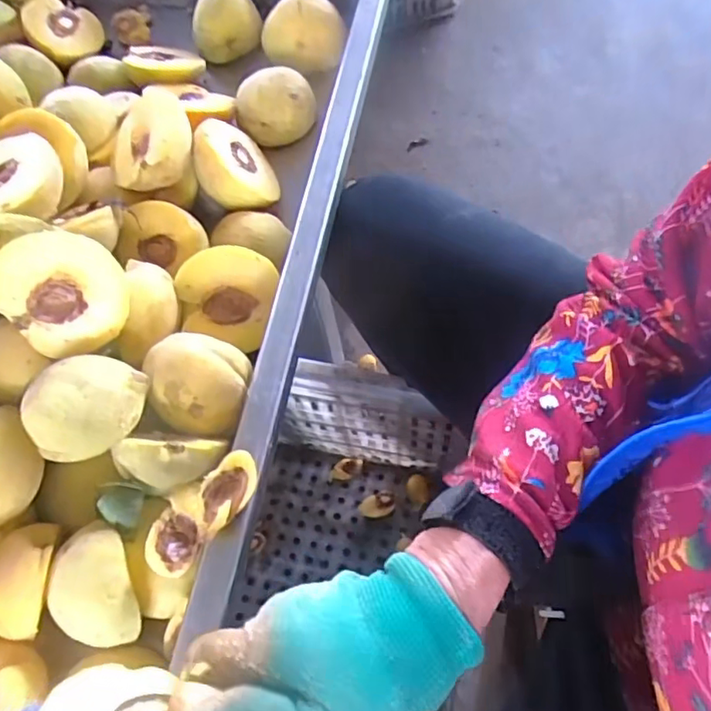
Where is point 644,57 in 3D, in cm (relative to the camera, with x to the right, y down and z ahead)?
(49.7, -51.3, 99.5)

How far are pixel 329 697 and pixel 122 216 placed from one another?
0.344m

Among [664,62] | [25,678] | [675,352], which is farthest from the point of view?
[664,62]

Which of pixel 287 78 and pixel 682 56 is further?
pixel 682 56

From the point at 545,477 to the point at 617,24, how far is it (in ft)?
3.341

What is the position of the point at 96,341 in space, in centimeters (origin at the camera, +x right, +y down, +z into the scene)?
(-15.2, -0.8, 35.6)

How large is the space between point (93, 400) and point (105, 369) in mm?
22

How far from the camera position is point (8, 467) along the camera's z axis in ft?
1.100

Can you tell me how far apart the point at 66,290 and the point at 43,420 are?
75 millimetres

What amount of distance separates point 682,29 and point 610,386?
1.043 meters

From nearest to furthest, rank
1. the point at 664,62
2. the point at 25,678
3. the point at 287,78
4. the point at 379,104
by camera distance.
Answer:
the point at 25,678, the point at 287,78, the point at 379,104, the point at 664,62

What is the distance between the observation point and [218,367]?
35.2 centimetres

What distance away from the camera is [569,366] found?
289 millimetres

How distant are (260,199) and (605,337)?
279 mm

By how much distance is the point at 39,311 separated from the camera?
34.1 cm

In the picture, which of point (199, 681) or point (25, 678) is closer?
point (199, 681)

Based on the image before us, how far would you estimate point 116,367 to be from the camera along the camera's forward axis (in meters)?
0.346

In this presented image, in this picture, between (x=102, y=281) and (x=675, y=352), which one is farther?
(x=102, y=281)

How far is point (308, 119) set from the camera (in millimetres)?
509

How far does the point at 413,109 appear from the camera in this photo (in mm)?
959

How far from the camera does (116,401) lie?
33.5cm

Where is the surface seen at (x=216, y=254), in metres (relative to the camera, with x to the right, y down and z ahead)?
(-0.094, -0.068, 0.406)

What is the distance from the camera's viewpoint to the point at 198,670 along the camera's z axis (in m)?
0.238
